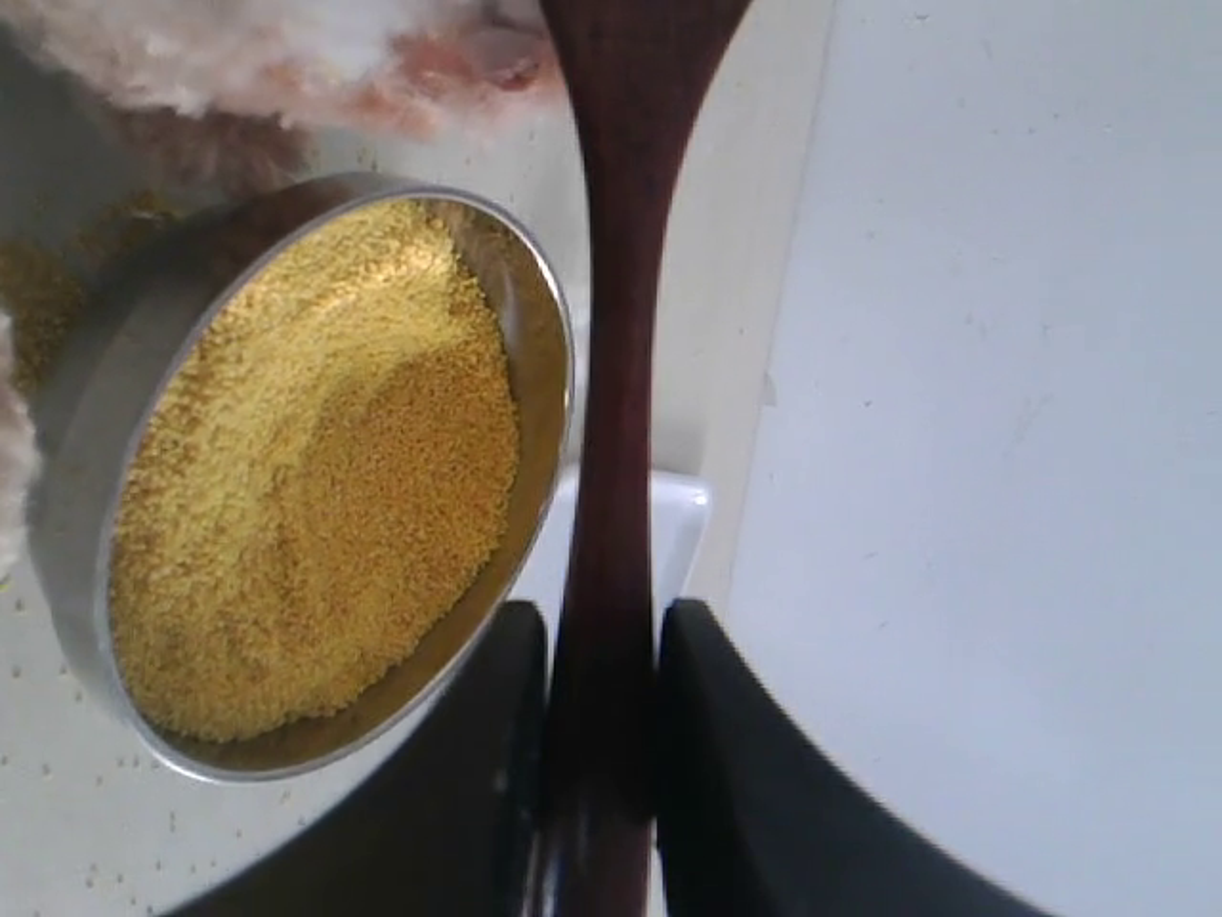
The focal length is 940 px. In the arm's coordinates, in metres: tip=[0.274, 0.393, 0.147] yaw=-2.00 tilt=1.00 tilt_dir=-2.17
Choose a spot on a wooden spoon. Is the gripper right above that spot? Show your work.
Wooden spoon: pixel (638, 58)
Going straight down, the gripper lands at: (74, 421)
Gap right in the picture ≈ 0.019 m
Gap up in the picture ≈ 0.070 m
Picture right, in the arm's axes = (cos(yaw), sin(yaw)) = (cos(-2.00), sin(-2.00)) = (-0.416, -0.909)
Picture up, in the arm's axes = (-sin(yaw), cos(yaw)) = (0.909, -0.416)
Move = gap right × picture right + gap up × picture up = 0.019 × (-0.416, -0.909) + 0.070 × (0.909, -0.416) = (0.056, -0.046) m
Goal = tip + move = (0.274, 0.393) + (0.056, -0.046) = (0.330, 0.347) m
Distance to move = √(0.056² + (-0.046)²) = 0.072 m
Lined up (within 0.02 m)? 0.072 ≥ 0.02, so no
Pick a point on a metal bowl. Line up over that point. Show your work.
Metal bowl: pixel (159, 297)
Going straight down, the gripper lands at: (74, 421)
Gap right in the picture ≈ 0.014 m
Gap up in the picture ≈ 0.022 m
Picture right, in the arm's axes = (cos(yaw), sin(yaw)) = (cos(-2.00), sin(-2.00)) = (-0.416, -0.909)
Picture up, in the arm's axes = (-sin(yaw), cos(yaw)) = (0.909, -0.416)
Move = gap right × picture right + gap up × picture up = 0.014 × (-0.416, -0.909) + 0.022 × (0.909, -0.416) = (0.014, -0.022) m
Goal = tip + move = (0.274, 0.393) + (0.014, -0.022) = (0.288, 0.371) m
Distance to move = √(0.014² + (-0.022)²) = 0.026 m
Lined up before moving (within 0.02 m)? 0.026 ≥ 0.02, so no
